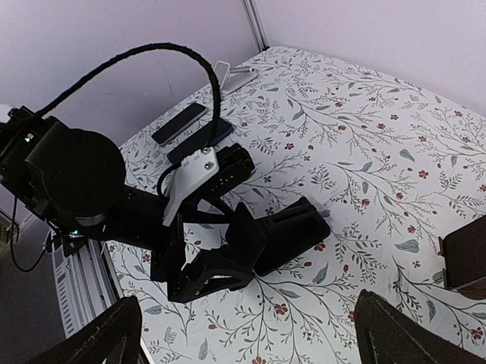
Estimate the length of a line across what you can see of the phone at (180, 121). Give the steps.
Actual span ≈ 14.5 cm
Endpoints: (156, 141), (202, 105)
Span in the image = √((202 - 156)² + (141 - 105)²) = 58 px
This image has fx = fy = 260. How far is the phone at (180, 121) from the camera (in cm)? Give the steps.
Distance from the camera = focal length × actual span / span in the image = 260 × 14.5 / 58 = 65.0 cm
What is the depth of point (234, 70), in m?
0.637
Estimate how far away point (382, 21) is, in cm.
43.5
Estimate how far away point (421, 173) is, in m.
0.333
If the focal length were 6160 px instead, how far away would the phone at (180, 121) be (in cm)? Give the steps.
Distance from the camera = focal length × actual span / span in the image = 6160 × 14.5 / 58 = 1540.0 cm
